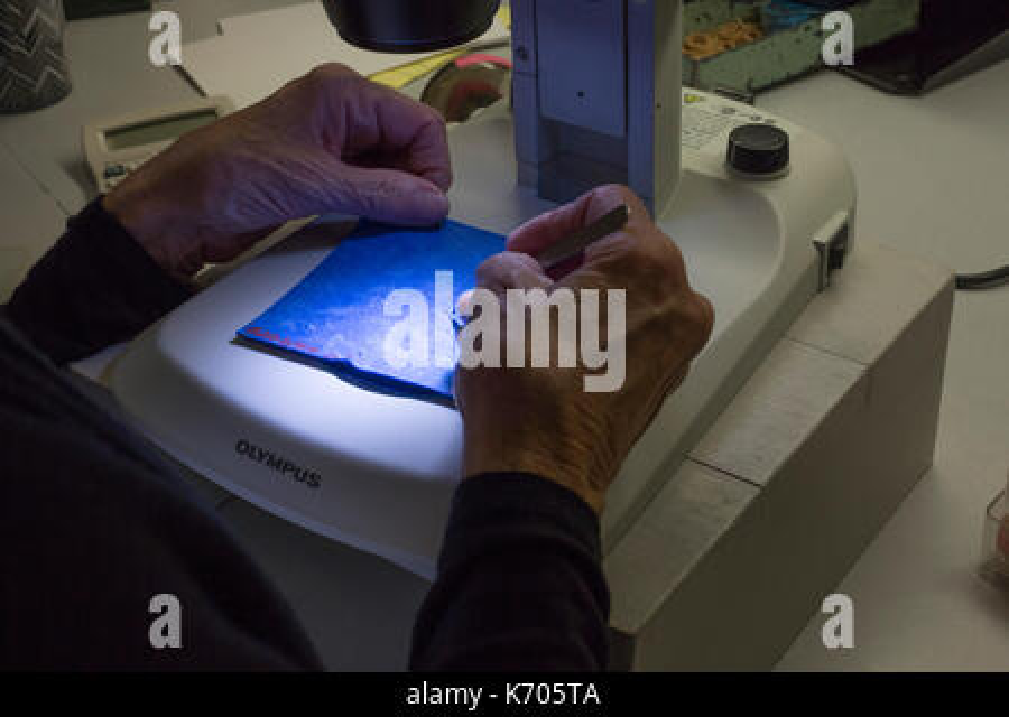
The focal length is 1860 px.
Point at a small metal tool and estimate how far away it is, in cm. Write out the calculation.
Location: (584, 238)
Edges: (541, 263), (628, 211)
Size in the image = √((628 - 541)² + (263 - 211)²) = 101 px
True size ≈ 4.6 cm
Distance from the camera = focal length × true size / size in the image = 1860 × 4.6 / 101 = 84.7 cm
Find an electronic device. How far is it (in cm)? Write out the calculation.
Location: (144, 135)
Edges: (88, 162), (227, 99)
Size in the image = √((227 - 88)² + (162 - 99)²) = 153 px
True size ≈ 9.5 cm
Distance from the camera = focal length × true size / size in the image = 1860 × 9.5 / 153 = 115.5 cm
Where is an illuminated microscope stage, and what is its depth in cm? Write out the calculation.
Location: (413, 435)
Edges: (164, 449), (850, 213)
Size in the image = √((850 - 164)² + (449 - 213)²) = 725 px
True size ≈ 32.7 cm
Distance from the camera = focal length × true size / size in the image = 1860 × 32.7 / 725 = 83.9 cm
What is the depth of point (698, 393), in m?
0.814
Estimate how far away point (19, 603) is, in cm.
62.3
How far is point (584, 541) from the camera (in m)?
0.729
